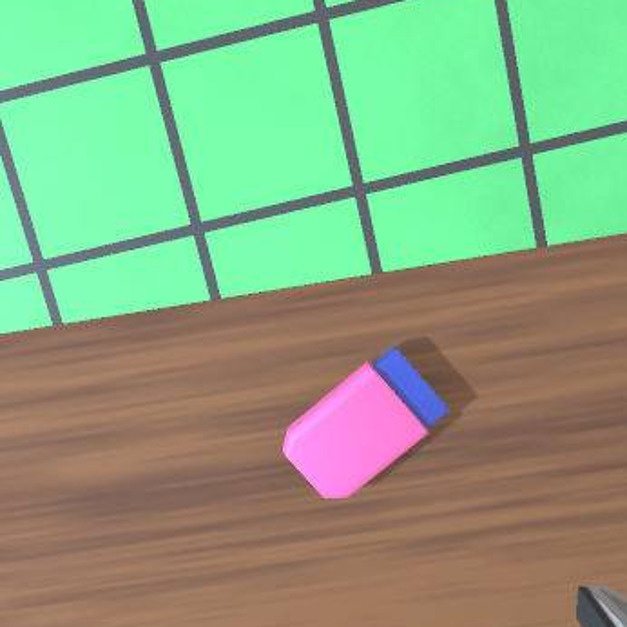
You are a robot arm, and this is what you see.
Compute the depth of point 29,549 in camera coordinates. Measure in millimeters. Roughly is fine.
259 millimeters
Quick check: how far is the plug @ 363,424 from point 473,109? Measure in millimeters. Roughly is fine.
106 millimeters
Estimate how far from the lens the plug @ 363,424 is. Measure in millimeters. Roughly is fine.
240 millimeters
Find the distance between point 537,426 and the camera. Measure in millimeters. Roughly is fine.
251 millimeters
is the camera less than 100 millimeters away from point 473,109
nope
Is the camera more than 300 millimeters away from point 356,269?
nope
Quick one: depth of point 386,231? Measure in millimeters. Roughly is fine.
241 millimeters
